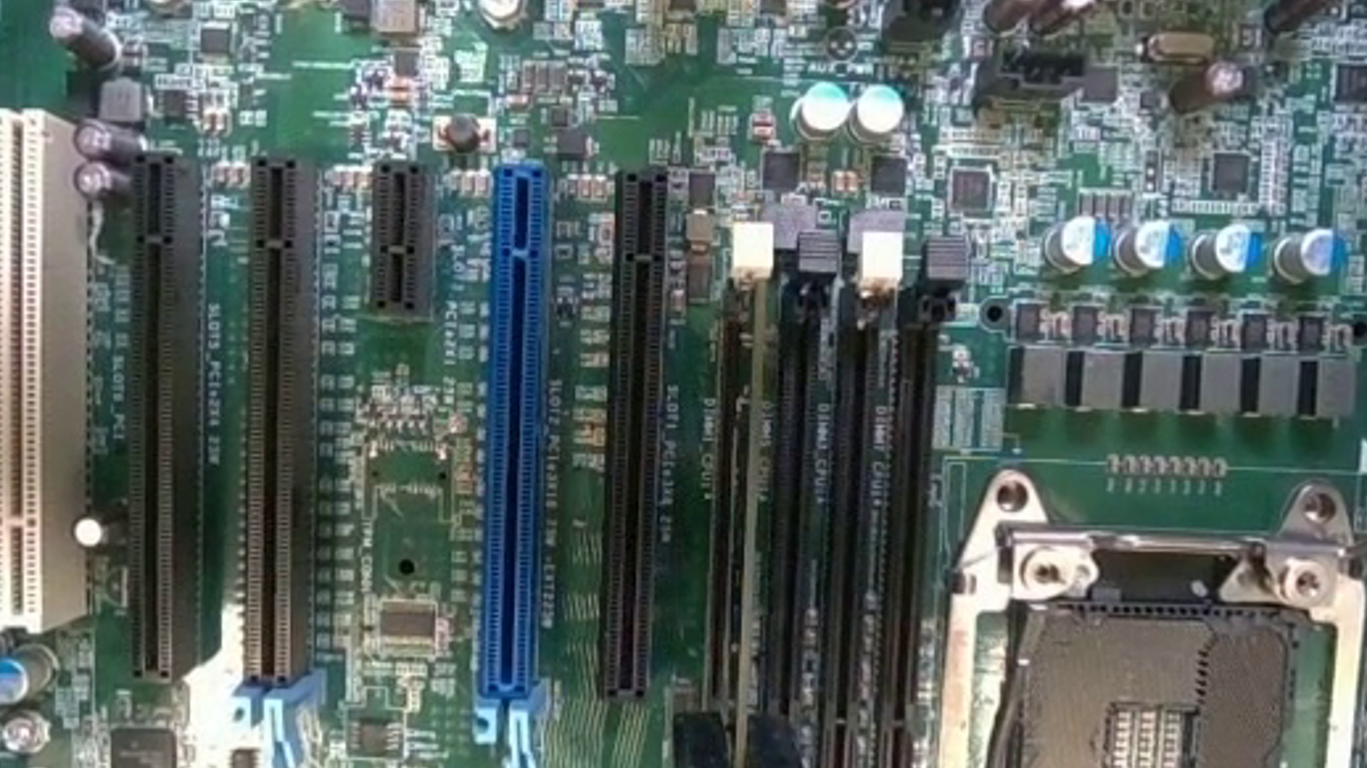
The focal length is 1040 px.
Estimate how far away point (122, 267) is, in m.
0.18
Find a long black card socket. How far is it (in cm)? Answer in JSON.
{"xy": [637, 436], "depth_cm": 17.9}
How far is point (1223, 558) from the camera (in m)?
0.18
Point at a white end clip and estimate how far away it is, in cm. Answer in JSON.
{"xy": [753, 252], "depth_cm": 16.3}
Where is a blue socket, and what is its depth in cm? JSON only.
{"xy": [510, 436], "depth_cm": 17.7}
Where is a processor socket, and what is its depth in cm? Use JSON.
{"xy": [1149, 724], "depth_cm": 18.6}
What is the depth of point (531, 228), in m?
0.17
